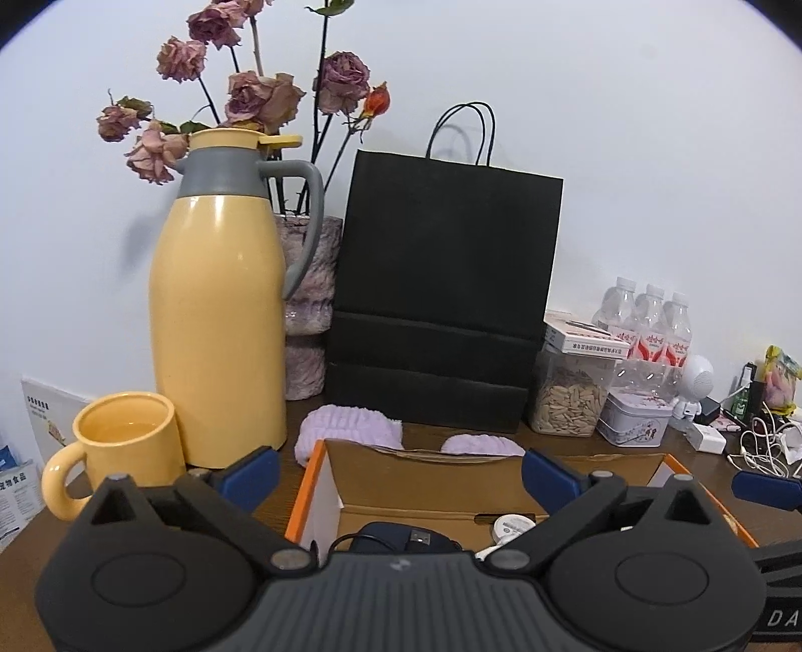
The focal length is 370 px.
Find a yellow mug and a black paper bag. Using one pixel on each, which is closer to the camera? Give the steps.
Yellow mug: pixel (121, 444), depth: about 20.4 cm
Black paper bag: pixel (444, 270), depth: about 41.8 cm
Depths: 20.4 < 41.8
Closer: yellow mug
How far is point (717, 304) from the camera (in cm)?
50.6
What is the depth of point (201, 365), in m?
0.282
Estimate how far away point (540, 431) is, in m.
0.466
